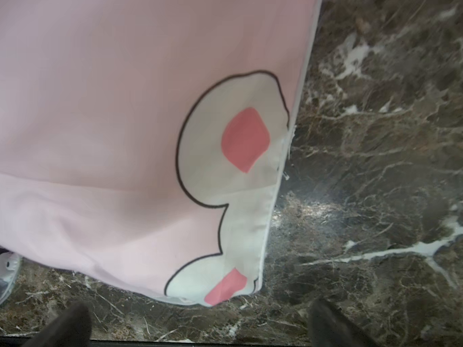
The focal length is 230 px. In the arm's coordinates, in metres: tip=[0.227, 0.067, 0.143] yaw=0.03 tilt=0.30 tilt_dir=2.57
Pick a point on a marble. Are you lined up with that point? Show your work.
Marble: pixel (397, 233)
Going straight down, the gripper lands at: (234, 196)
Gap right in the picture ≈ 0.142 m
Gap up in the picture ≈ -0.019 m
Picture right, in the arm's axes = (cos(yaw), sin(yaw)) = (cos(0.03), sin(0.03)) = (1.000, 0.030)
Picture up, in the arm's axes = (-sin(yaw), cos(yaw)) = (-0.030, 1.000)
Move = gap right × picture right + gap up × picture up = 0.142 × (1.000, 0.030) + (-0.019) × (-0.030, 1.000) = (0.143, -0.015) m
New position = tip + move = (0.227, 0.067) + (0.143, -0.015) = (0.370, 0.052) m
Length of the move = √(0.143² + (-0.015)²) = 0.144 m
Lined up (within 0.02 m)? 0.144 ≥ 0.02, so no
